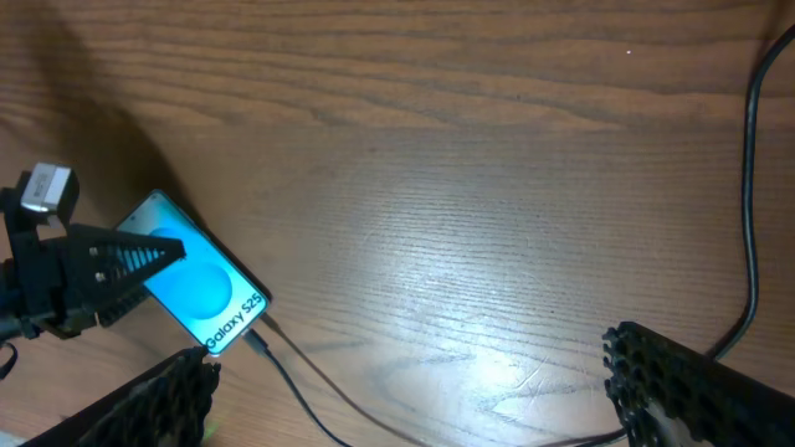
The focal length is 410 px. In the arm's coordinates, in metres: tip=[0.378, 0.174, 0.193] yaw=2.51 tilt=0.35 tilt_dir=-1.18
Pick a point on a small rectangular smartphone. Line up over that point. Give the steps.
Small rectangular smartphone: pixel (214, 297)
Going straight down, the gripper lands at: (481, 203)
Error right in the picture ≈ -0.224 m
Error up in the picture ≈ -0.096 m
Picture right, in the arm's axes = (cos(yaw), sin(yaw)) = (cos(2.51), sin(2.51)) = (-0.807, 0.590)
Picture up, in the arm's axes = (-sin(yaw), cos(yaw)) = (-0.590, -0.807)
Move = error right * picture right + error up * picture up = -0.224 * (-0.807, 0.590) + (-0.096) * (-0.590, -0.807) = (0.237, -0.055) m
Goal = tip + move = (0.378, 0.174) + (0.237, -0.055) = (0.615, 0.119) m
Length of the move = sqrt(0.237^2 + (-0.055)^2) = 0.243 m
Lined up before moving (within 0.02 m)? 0.243 >= 0.02, so no
